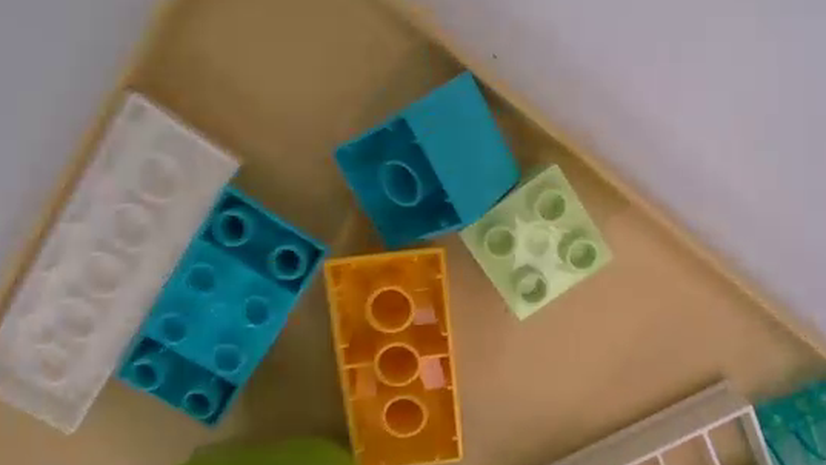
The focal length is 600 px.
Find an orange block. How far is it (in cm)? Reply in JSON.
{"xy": [394, 359], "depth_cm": 17.4}
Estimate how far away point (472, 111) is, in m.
0.156
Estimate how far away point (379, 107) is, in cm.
17.1
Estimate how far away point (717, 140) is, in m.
0.182
